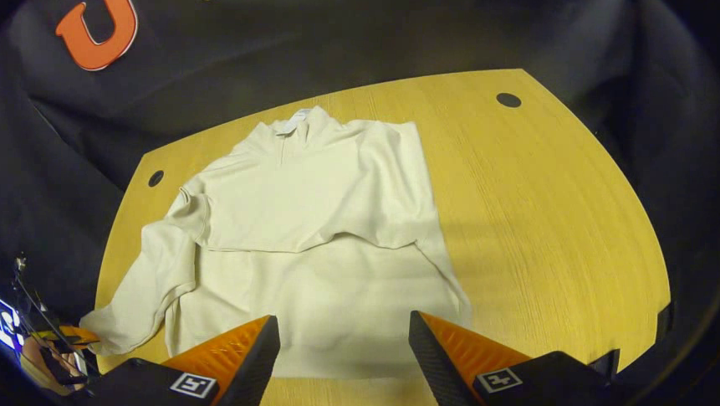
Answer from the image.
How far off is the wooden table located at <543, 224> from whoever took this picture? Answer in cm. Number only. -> 31.6
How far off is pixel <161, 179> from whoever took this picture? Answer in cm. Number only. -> 54.1
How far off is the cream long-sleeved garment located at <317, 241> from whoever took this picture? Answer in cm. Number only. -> 33.8
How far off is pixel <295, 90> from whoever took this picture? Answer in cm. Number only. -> 57.3
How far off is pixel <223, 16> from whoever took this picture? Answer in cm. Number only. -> 35.9
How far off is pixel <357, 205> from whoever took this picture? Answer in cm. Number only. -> 35.4
